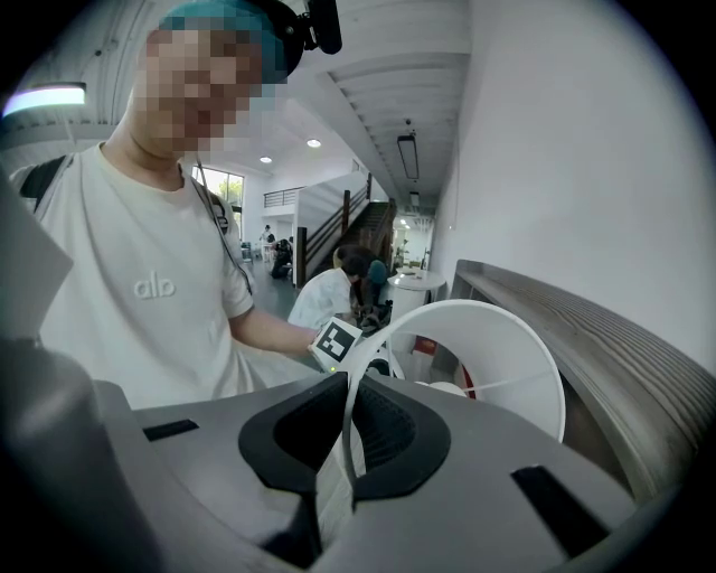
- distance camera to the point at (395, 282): 1473 millimeters
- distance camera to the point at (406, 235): 4869 millimeters
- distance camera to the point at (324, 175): 5059 millimeters
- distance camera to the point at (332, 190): 4096 millimeters
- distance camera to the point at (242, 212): 5408 millimeters
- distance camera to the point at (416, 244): 4757 millimeters
